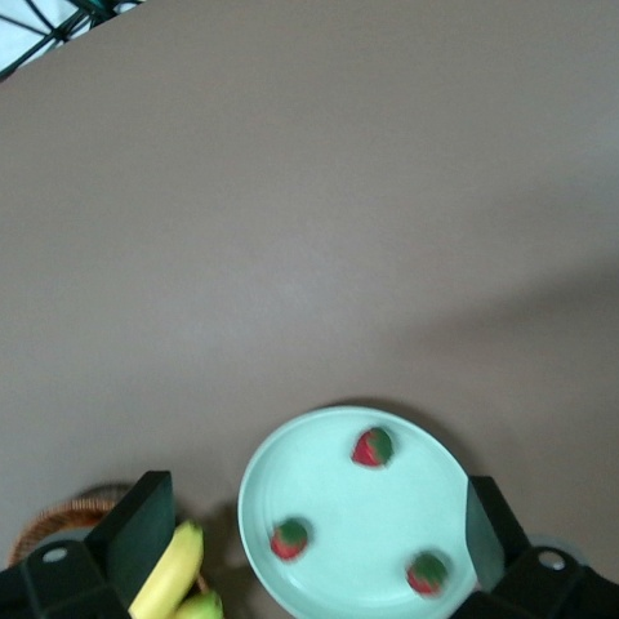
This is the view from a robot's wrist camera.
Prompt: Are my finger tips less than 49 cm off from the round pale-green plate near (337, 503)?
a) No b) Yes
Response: b

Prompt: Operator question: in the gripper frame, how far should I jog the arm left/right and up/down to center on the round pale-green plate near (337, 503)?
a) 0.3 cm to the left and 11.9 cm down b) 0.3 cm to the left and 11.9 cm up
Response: a

